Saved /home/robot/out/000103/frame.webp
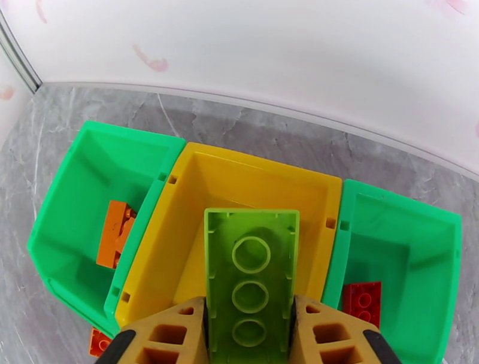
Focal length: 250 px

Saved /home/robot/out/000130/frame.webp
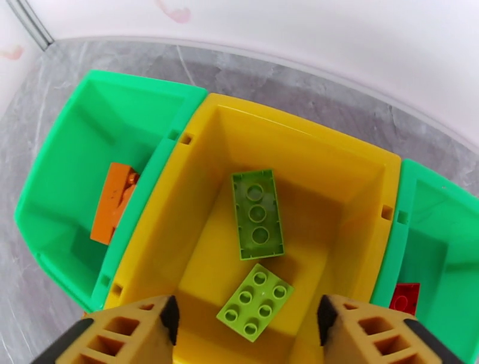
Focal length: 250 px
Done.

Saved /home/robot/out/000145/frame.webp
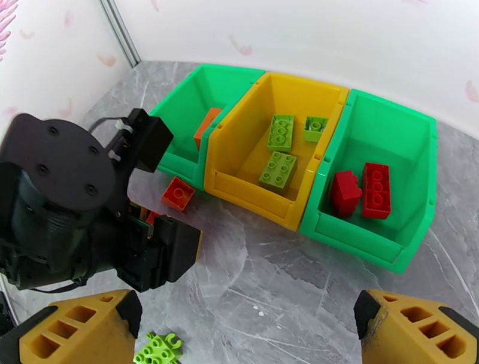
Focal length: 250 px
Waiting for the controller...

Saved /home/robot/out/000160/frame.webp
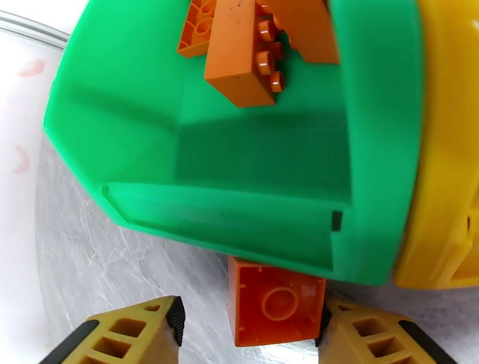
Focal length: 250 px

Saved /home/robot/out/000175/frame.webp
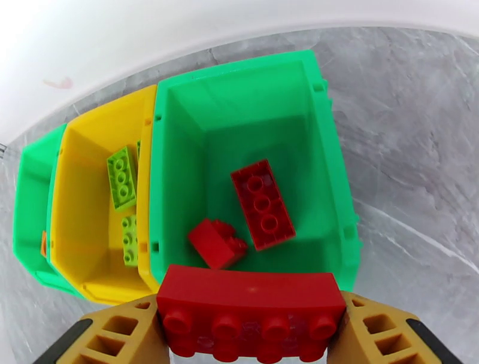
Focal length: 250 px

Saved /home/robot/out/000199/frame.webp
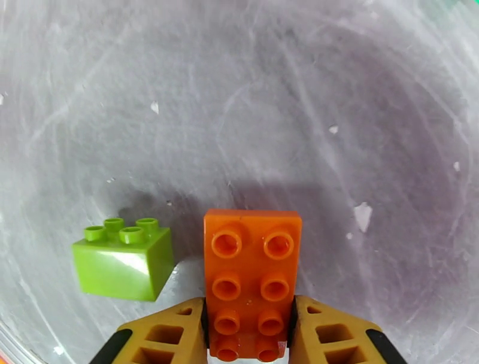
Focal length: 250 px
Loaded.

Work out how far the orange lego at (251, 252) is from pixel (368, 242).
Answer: 63 mm
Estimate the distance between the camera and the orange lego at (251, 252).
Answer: 78 mm
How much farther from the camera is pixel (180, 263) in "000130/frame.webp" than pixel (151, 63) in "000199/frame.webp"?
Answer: 71 mm
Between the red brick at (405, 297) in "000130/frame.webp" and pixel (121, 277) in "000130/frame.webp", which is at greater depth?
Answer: The red brick at (405, 297) in "000130/frame.webp"
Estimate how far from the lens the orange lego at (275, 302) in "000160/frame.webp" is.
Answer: 78 mm
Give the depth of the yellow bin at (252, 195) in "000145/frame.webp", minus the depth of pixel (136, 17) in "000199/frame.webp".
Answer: 170 mm
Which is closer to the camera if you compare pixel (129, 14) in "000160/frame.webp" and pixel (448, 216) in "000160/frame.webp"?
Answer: Pixel (448, 216) in "000160/frame.webp"
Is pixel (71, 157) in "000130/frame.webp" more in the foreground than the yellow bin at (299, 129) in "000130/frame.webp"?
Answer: Nope
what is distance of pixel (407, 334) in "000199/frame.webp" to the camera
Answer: 112 mm
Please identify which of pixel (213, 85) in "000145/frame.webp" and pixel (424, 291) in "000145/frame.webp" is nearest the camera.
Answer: Pixel (424, 291) in "000145/frame.webp"
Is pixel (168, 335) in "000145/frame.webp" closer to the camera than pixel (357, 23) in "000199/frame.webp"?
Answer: Nope
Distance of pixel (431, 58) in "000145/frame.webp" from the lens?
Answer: 272 mm
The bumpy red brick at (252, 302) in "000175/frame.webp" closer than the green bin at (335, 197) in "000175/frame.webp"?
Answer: Yep
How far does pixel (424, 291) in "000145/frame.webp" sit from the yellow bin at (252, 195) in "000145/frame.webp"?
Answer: 230 mm
